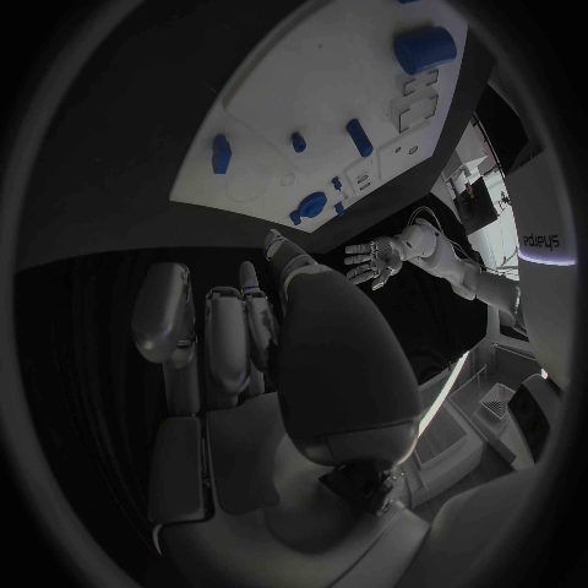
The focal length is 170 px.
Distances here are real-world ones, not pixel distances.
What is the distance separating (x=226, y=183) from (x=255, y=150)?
0.05 meters

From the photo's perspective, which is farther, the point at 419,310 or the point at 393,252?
the point at 419,310

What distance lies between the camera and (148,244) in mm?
199

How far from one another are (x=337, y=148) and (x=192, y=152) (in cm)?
17.2

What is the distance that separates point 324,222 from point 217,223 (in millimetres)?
301

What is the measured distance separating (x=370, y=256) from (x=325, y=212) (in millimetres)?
173

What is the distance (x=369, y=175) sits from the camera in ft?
0.91

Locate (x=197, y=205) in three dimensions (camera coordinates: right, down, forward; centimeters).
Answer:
(-12.4, -9.6, 19.4)

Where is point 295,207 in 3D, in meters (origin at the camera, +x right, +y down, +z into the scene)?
(0.014, -0.136, 0.313)

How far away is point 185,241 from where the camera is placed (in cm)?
25.0

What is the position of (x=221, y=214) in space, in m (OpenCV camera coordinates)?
(-0.107, -0.099, 0.238)

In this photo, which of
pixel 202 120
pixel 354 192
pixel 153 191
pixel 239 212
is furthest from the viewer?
pixel 354 192

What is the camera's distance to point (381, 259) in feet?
1.40

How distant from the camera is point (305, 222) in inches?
15.74

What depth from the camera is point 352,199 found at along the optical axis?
0.38 m

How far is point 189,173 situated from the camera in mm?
141

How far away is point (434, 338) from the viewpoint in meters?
1.02

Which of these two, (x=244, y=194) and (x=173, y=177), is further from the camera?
(x=244, y=194)

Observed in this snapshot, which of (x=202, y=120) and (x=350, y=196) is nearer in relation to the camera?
(x=202, y=120)

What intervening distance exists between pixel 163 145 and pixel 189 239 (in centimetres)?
16.2

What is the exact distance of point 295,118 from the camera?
4.85 inches

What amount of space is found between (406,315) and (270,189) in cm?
121.2

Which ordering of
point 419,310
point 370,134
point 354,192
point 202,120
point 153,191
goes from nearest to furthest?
1. point 202,120
2. point 153,191
3. point 370,134
4. point 354,192
5. point 419,310
